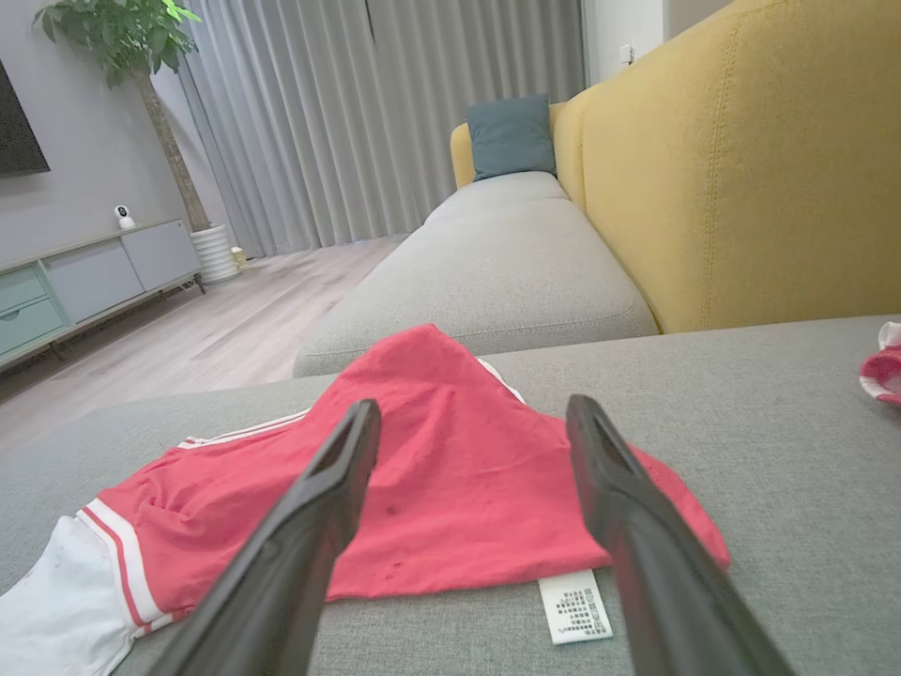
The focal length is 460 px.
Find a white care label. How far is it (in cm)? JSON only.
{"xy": [576, 616], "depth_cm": 20.2}
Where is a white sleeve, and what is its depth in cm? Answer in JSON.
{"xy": [55, 627], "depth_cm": 25.1}
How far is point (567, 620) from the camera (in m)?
0.202
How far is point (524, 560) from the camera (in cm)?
22.5
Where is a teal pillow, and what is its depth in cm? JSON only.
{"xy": [510, 120], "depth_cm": 255.1}
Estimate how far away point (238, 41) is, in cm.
330.1
